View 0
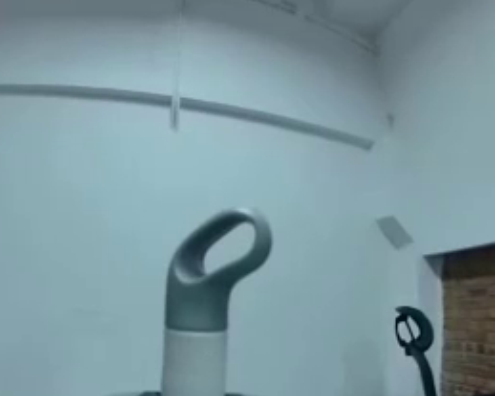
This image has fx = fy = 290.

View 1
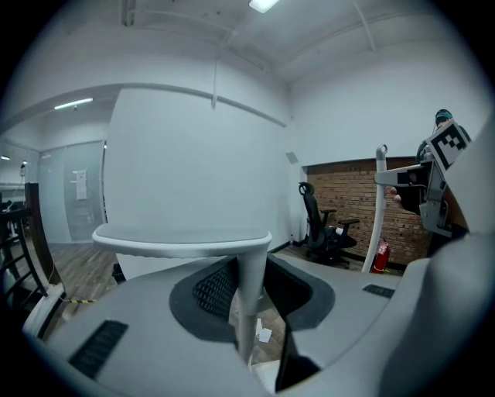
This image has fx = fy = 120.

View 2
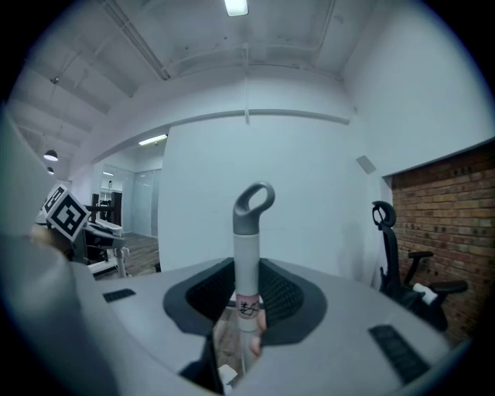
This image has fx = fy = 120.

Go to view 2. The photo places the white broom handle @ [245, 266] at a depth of 0.10 meters.
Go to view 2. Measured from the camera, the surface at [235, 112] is 1.12 meters away.
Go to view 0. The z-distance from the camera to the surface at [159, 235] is 1.25 meters.
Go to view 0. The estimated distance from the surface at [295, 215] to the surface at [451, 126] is 1.02 meters.
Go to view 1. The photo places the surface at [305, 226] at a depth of 1.90 meters.
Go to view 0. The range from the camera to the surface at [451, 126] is 1.50 meters.
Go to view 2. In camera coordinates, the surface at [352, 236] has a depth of 0.93 meters.
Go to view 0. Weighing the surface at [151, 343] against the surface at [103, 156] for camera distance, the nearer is the surface at [151, 343].
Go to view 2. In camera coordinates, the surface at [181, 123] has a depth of 1.21 meters.
